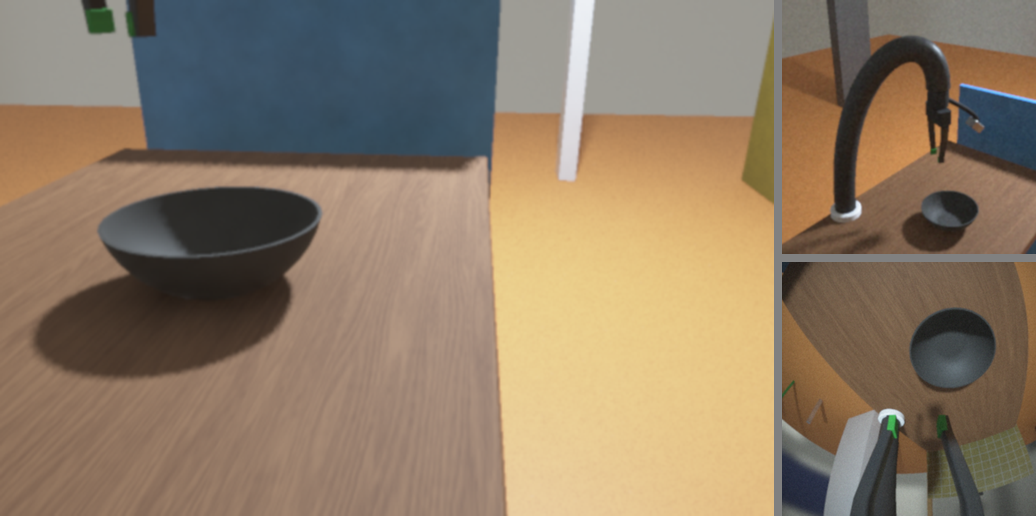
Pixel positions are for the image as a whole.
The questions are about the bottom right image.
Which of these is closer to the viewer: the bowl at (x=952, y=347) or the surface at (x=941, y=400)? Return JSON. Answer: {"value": "bowl at (x=952, y=347)"}
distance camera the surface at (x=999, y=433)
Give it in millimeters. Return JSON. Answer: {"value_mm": 505}
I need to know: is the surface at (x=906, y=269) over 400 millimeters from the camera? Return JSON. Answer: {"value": false}
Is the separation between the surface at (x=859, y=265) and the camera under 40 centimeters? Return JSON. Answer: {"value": true}
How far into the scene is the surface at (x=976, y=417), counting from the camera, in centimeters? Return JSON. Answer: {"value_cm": 41.5}
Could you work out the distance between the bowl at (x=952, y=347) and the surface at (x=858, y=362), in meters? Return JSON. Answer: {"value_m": 0.220}
